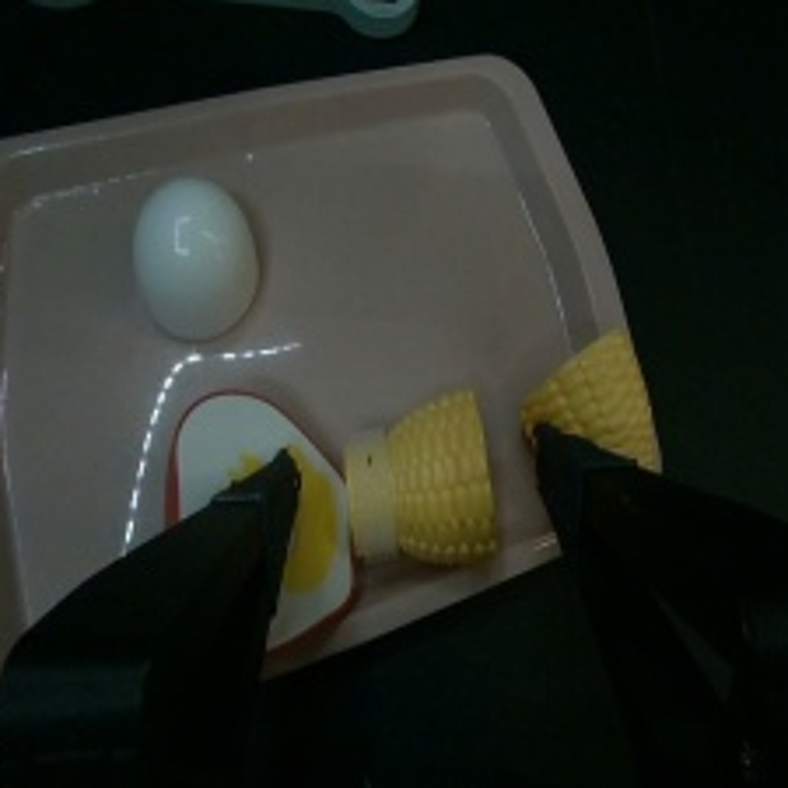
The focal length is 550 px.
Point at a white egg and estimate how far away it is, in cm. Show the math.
Position in the image: (194, 250)
Opposite edges: (134, 259), (257, 259)
Size in pixels = 257 - 134 = 123 px
Actual size ≈ 3.7 cm
Distance from the camera = focal length · actual size / size in pixels = 550 · 3.7 / 123 = 16.5 cm
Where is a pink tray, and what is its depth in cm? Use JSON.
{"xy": [425, 229], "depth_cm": 20.7}
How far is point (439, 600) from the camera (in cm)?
16.4
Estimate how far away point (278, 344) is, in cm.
18.6
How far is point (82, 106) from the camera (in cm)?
19.9
